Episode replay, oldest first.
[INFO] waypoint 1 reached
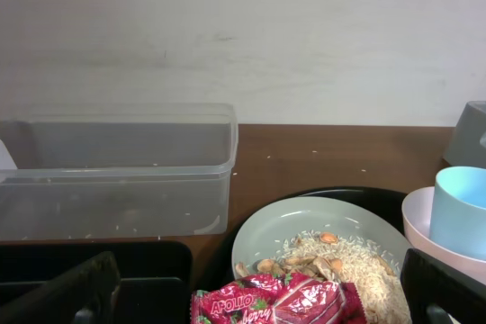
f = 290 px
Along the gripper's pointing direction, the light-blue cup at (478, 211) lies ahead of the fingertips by fourteen centimetres.
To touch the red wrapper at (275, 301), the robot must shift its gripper one centimetre right, thirteen centimetres down and nine centimetres forward.
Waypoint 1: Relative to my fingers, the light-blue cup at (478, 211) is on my right.
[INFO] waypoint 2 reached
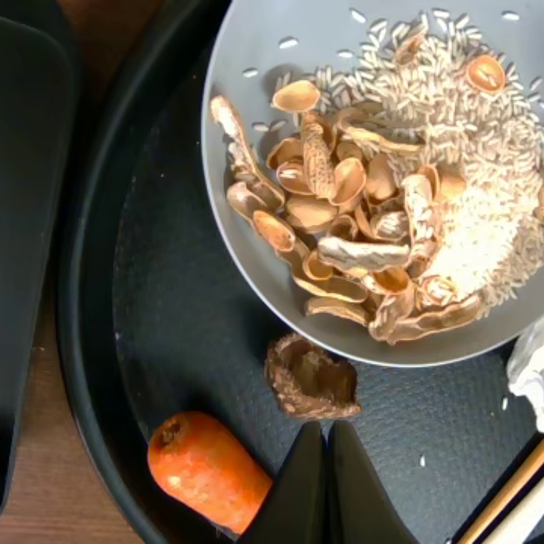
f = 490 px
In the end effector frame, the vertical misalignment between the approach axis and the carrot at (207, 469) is eight centimetres down.
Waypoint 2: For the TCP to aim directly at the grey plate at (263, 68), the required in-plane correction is three centimetres left and six centimetres up.
